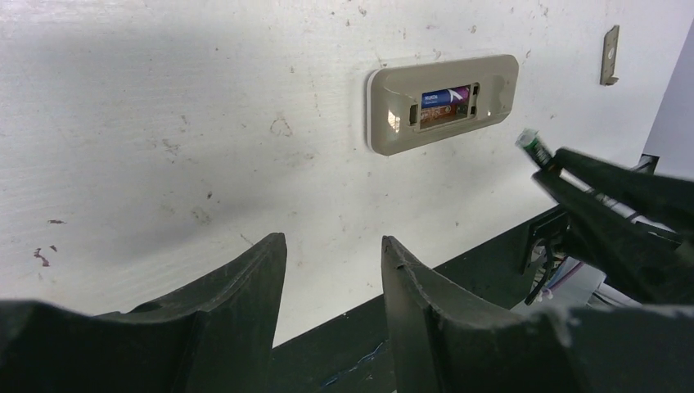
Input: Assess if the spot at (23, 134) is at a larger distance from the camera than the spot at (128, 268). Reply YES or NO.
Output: NO
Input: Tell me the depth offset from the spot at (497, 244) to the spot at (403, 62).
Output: -16.1 cm
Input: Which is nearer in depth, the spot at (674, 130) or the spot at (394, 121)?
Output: the spot at (394, 121)
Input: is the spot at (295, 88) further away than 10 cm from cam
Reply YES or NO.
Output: YES
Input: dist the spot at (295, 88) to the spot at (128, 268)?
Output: 11.6 cm
